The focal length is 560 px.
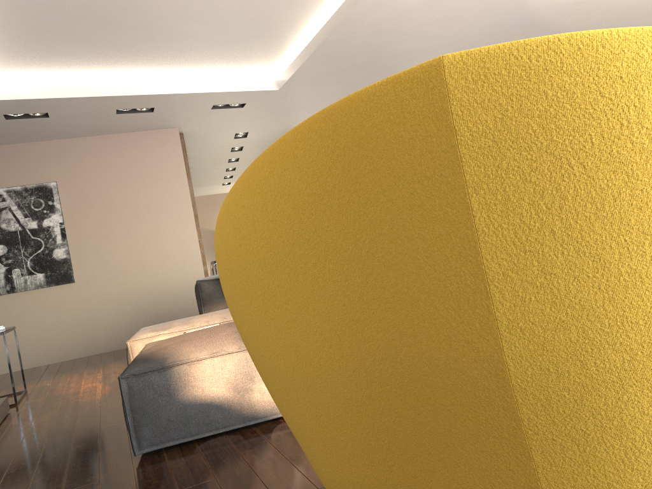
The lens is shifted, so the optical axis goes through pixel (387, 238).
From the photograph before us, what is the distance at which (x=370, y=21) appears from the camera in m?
4.52

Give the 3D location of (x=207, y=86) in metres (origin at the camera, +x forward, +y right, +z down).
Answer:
(5.64, -1.81, -1.53)

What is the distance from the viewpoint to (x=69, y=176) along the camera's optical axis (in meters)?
6.44

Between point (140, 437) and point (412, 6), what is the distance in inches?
140

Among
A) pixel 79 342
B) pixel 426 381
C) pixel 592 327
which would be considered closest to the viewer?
pixel 592 327

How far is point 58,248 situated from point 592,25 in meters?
6.26

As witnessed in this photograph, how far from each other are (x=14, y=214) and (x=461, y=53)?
22.8 ft

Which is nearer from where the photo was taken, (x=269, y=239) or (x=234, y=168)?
(x=269, y=239)

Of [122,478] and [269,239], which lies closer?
[269,239]

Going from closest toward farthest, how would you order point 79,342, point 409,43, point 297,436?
point 297,436 < point 409,43 < point 79,342

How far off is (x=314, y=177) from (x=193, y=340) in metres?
2.20

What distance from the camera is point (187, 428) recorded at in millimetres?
2479

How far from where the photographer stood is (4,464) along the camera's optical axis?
273 centimetres

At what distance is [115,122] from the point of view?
20.1ft

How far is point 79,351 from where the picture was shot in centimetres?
638

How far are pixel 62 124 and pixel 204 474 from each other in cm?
505

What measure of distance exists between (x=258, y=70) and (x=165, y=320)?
3144 millimetres

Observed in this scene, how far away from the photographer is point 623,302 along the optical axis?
74 cm

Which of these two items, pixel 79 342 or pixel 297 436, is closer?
pixel 297 436

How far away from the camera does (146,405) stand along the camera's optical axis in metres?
2.43

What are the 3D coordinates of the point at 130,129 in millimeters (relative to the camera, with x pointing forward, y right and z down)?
(6528, -2991, -1275)

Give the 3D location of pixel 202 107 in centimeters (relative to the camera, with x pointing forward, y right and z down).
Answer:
(613, -202, -144)

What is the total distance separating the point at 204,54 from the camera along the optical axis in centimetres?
511
